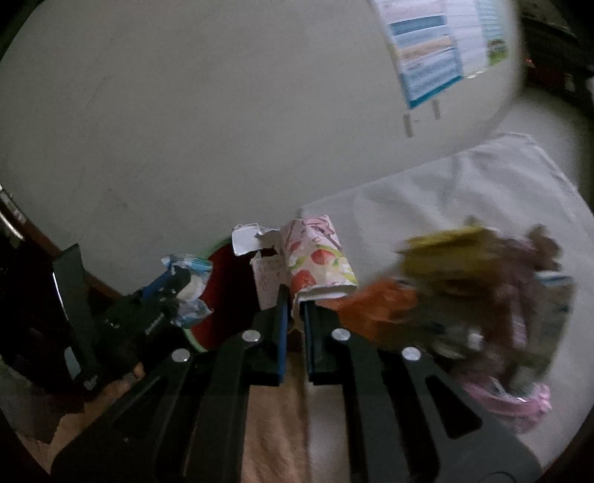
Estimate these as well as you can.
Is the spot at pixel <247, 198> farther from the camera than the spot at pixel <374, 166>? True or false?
false
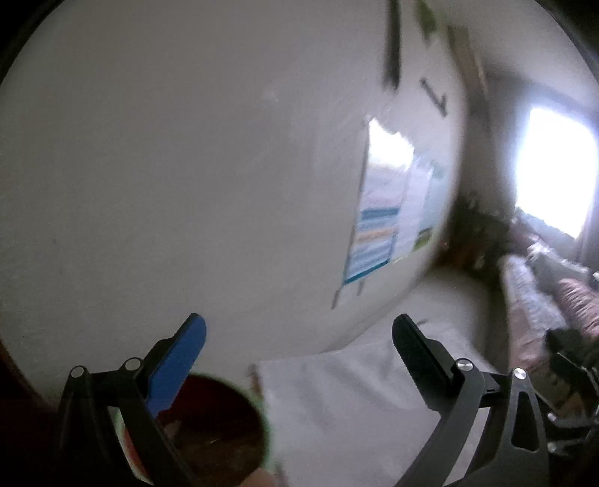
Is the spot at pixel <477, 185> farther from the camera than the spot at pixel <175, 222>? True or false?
true
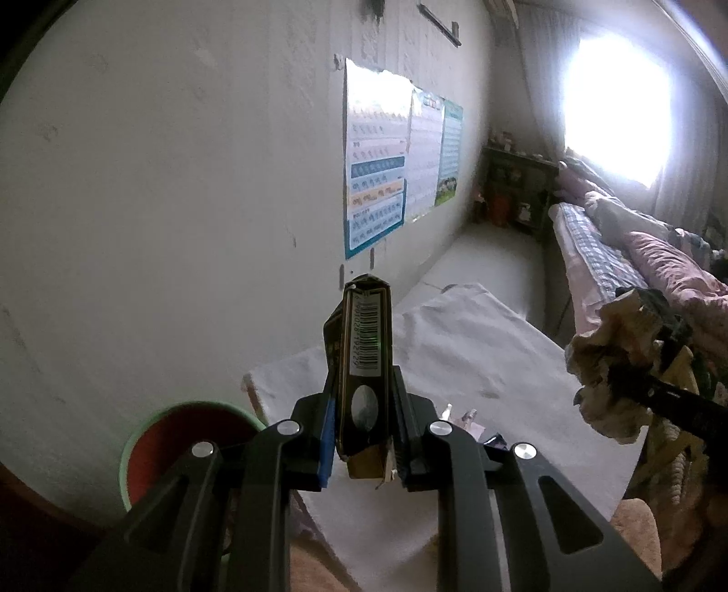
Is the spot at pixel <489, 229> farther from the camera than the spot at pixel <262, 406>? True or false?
true
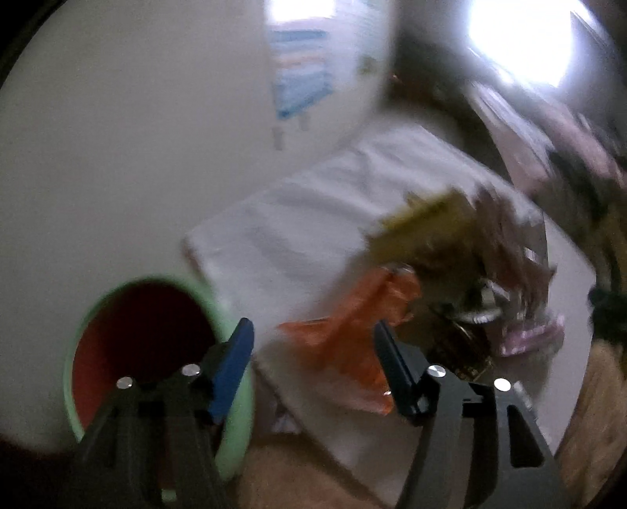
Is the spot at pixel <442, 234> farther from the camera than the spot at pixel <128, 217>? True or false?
false
